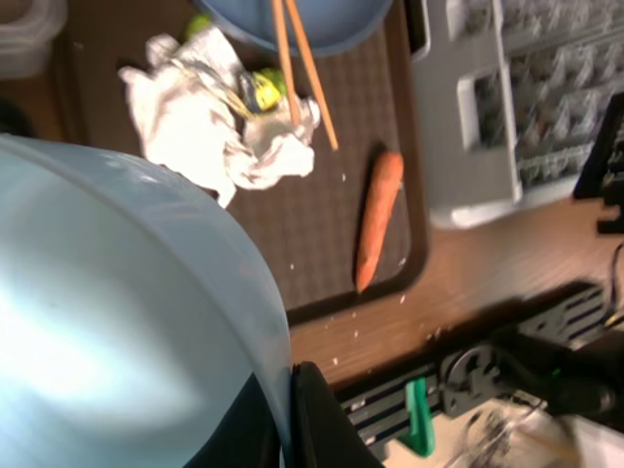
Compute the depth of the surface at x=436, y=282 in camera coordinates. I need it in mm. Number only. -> 456
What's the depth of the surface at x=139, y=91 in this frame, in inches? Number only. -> 11.3
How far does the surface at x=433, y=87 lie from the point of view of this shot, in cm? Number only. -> 39.5
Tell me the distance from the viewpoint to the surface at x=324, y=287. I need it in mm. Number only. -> 384
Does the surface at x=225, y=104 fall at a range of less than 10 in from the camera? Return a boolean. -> false
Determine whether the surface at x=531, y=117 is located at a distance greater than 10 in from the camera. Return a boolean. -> true
